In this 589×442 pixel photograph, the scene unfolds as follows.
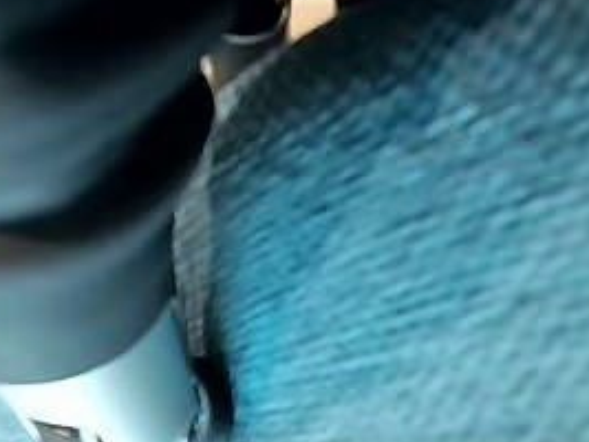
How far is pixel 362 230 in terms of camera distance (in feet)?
0.28

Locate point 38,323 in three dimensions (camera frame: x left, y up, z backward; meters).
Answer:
(0.028, -0.011, -0.072)

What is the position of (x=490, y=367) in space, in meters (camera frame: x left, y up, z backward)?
(-0.020, -0.015, -0.073)

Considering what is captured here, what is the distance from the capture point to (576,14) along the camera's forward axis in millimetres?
70

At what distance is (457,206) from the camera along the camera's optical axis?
77 mm

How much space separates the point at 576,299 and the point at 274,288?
0.04m

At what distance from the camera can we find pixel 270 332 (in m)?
0.09

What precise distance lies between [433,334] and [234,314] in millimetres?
31

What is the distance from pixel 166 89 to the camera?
0.06 metres

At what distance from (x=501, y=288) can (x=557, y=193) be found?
0.034 ft

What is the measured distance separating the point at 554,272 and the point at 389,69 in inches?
1.15

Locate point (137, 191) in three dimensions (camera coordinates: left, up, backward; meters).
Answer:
(0.015, 0.003, -0.067)

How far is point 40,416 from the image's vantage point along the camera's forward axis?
0.284ft

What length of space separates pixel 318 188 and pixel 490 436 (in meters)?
0.04

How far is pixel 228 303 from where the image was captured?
0.323 feet

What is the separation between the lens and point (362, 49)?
86mm

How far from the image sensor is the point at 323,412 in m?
0.09
